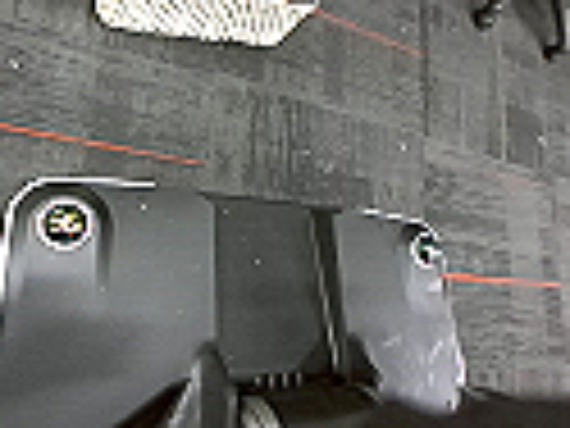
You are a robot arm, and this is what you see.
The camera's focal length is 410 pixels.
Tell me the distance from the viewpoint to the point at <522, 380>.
1.25 meters
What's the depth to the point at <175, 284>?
0.48 meters
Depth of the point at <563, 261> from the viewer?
1.46 meters
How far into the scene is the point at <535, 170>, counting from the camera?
1.45 meters
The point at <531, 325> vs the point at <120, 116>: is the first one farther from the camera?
Yep
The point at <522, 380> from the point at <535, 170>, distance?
0.68 meters
